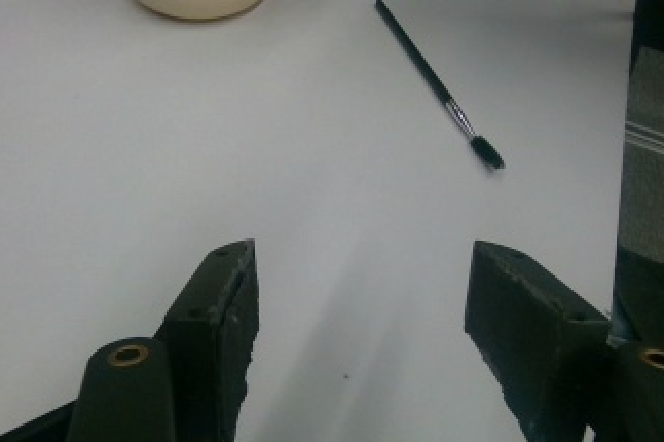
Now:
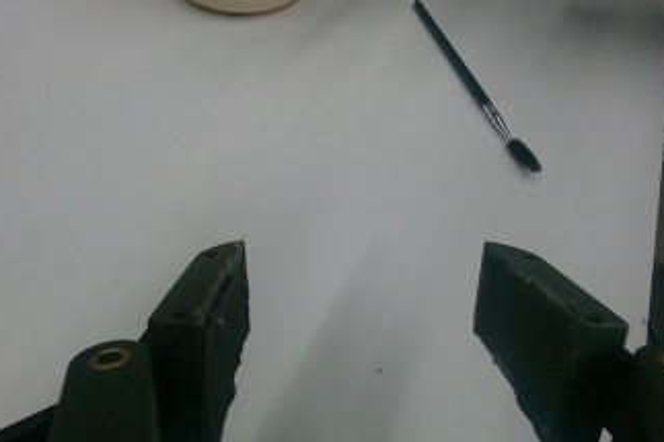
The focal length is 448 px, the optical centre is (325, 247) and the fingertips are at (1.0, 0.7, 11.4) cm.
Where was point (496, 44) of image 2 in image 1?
[457, 41]
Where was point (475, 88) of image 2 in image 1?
[438, 87]
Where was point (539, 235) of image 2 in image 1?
[509, 231]
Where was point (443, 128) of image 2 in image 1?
[407, 128]
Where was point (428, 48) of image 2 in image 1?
[392, 47]
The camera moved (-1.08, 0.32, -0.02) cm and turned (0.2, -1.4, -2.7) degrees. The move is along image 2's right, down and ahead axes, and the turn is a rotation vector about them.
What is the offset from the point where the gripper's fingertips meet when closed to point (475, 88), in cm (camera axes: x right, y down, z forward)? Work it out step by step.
Same point in image 1: (438, 87)
Lens distortion: small
Corrected for the turn = (438, 87) rotated by (-0.2, 1.4, 2.7) degrees = (457, 93)
Parallax in x = 457 - 475 = -18 px
Pixels from centre = 457 - 325 = 132 px
Depth = (focal length * move right - pixels from centre * move ahead) / parallax = (448 * (-1.08) - 132 * (-0.02)) / (-18) = (-483.84 - (-2.64)) / (-18) = -481.2 / (-18) = 26.7 cm
Right of the camera = (x - centre x) * depth / focal length = (475 - 325) * 26.7 / 448 = 8.9 cm
Down from the camera = (y - centre y) * depth / focal length = (88 - 247) * 26.7 / 448 = -9.5 cm
Offset = (right, down, depth) - fingertips = (8.9, -9.5, 26.7) - (1.0, 0.7, 11.4) = (7.9, -10.2, 15.3) cm
Between the fingers? no
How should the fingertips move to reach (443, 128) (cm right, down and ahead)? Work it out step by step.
Same point in image 1: (407, 128)
Lens distortion: small
Corrected for the turn = (407, 128) rotated by (-0.2, 1.4, 2.7) degrees = (424, 133)
Parallax in x = 424 - 443 = -19 px
Pixels from centre = 424 - 325 = 99 px
Depth = (focal length * move right - pixels from centre * move ahead) / parallax = (448 * (-1.08) - 99 * (-0.02)) / (-19) = (-483.84 - (-1.98)) / (-19) = -481.86 / (-19) = 25.4 cm
Right of the camera = (x - centre x) * depth / focal length = (443 - 325) * 25.4 / 448 = 6.7 cm
Down from the camera = (y - centre y) * depth / focal length = (128 - 247) * 25.4 / 448 = -6.7 cm
Offset = (right, down, depth) - fingertips = (6.7, -6.7, 25.4) - (1.0, 0.7, 11.4) = (5.7, -7.4, 14.0) cm
Between the fingers? no
